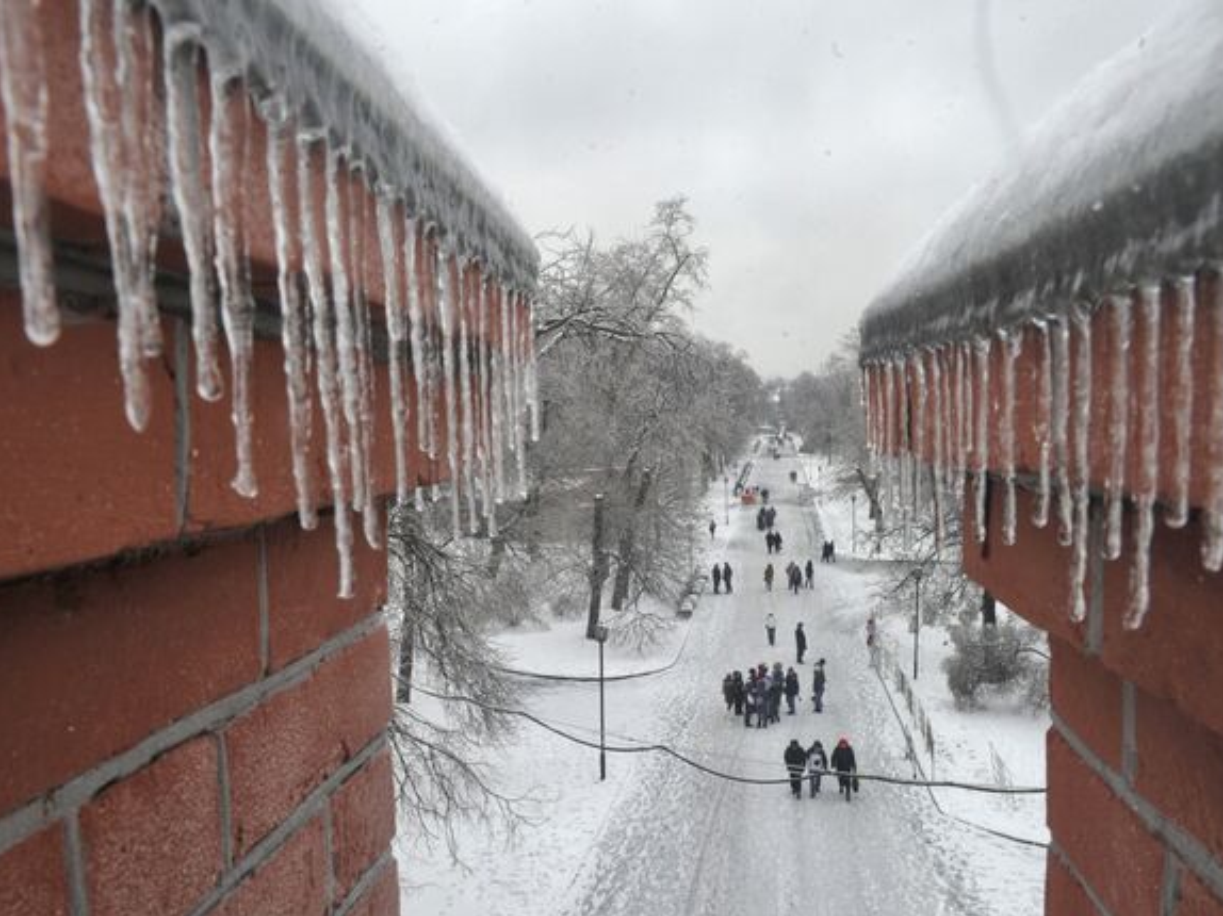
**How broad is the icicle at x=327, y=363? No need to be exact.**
~12 millimetres

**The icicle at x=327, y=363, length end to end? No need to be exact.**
~254 millimetres

